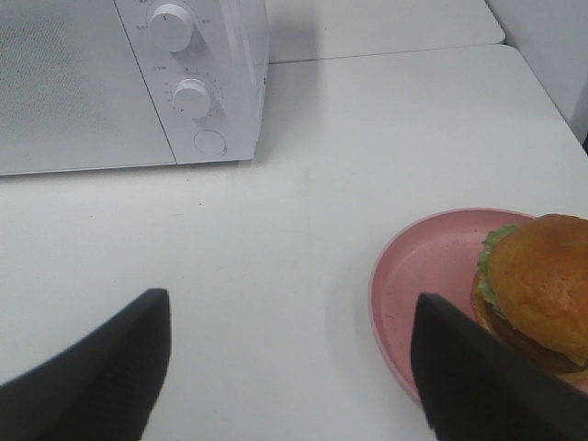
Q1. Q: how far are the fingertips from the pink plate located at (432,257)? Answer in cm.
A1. 32.2

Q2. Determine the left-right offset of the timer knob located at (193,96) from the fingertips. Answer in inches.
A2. left 3.6

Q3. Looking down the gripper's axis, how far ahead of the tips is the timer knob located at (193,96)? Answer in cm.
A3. 35.4

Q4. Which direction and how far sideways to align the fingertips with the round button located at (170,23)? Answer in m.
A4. left 0.099

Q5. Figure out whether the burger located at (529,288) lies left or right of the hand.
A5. right

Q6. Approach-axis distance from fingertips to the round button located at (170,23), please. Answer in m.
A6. 0.323

